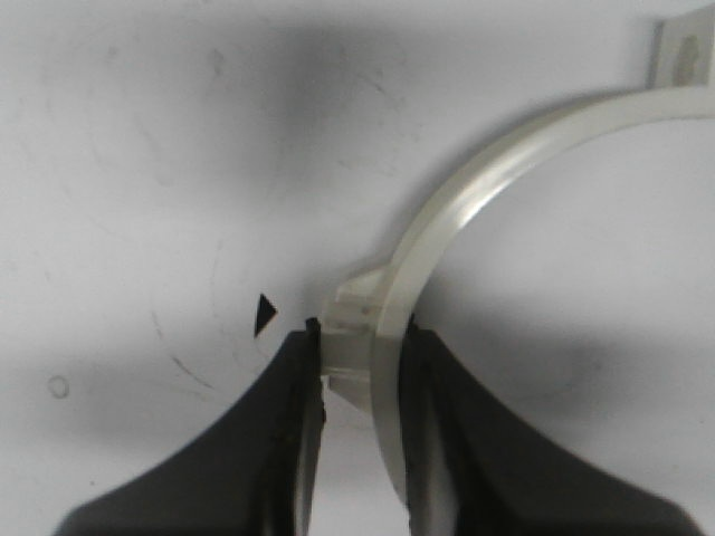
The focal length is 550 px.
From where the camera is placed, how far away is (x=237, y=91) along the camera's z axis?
12.3 cm

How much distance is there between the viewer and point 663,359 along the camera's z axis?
144 millimetres

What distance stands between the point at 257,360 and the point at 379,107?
6.8 cm

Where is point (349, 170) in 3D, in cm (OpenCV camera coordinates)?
(-0.2, -1.7, 12.8)

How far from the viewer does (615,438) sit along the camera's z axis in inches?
5.81

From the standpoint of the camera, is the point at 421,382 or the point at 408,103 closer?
the point at 421,382

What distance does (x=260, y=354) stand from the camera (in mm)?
136

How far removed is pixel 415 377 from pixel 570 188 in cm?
6.1

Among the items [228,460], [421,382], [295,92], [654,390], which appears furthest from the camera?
[654,390]

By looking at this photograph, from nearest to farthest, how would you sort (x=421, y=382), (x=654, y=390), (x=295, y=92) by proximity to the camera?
(x=421, y=382), (x=295, y=92), (x=654, y=390)

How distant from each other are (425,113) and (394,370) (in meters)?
0.06

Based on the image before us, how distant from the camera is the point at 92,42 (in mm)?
119

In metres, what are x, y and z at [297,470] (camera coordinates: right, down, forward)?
(-0.010, 0.037, 0.090)

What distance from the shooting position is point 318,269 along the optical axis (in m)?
0.13

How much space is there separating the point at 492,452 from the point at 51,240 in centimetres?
10.7

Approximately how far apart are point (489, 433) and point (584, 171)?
7.8 cm

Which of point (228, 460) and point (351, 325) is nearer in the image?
point (228, 460)

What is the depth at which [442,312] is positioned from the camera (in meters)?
0.14

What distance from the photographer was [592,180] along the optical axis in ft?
0.44

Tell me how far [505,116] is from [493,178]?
0.053 feet

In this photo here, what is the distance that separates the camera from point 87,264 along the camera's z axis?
129mm

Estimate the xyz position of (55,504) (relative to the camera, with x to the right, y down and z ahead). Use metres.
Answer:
(-0.077, 0.067, 0.141)

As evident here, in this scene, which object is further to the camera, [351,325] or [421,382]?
[351,325]
